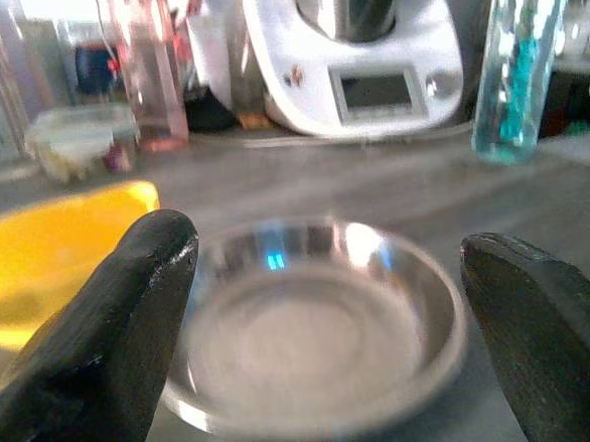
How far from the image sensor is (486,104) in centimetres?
45.4

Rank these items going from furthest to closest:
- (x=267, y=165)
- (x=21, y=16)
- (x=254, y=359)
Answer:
(x=21, y=16) → (x=267, y=165) → (x=254, y=359)

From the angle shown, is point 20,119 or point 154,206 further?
point 20,119

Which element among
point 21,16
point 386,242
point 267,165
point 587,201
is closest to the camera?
point 386,242

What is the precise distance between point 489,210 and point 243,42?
0.505m

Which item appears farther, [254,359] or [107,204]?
[107,204]

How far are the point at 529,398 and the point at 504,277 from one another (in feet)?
0.075

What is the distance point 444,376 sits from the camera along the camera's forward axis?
16.1cm

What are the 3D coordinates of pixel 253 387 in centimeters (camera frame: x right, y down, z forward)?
(-2.0, 7.7, 19.1)

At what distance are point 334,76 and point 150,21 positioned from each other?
0.813 ft

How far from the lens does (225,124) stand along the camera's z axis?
2.093 ft

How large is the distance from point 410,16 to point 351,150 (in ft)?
0.783

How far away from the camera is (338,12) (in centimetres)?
55.5

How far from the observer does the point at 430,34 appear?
1.896 feet

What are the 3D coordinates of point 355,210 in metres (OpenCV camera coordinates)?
(0.054, -0.009, 0.361)

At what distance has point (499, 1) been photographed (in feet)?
1.329

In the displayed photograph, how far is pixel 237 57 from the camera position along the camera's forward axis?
67.9 cm

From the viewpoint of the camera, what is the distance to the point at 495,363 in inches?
3.33

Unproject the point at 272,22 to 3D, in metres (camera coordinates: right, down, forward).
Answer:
(-0.031, -0.268, 0.544)

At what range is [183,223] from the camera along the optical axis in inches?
3.68

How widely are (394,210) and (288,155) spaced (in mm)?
197

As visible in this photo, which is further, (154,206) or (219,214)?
(219,214)

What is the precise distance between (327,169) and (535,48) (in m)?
0.241
